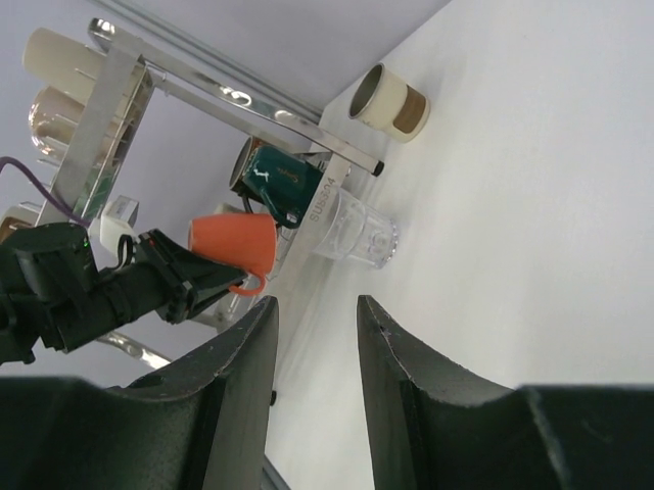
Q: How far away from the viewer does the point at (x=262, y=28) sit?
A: 77.6 cm
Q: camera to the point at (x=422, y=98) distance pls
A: 51.5 cm
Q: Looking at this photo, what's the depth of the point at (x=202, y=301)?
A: 47.2 cm
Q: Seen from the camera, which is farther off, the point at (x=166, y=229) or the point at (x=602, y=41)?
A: the point at (x=166, y=229)
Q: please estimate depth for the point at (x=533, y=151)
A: 33.6 cm
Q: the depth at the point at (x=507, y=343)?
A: 28.9 cm
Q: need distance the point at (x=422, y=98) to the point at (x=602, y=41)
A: 22.3 cm
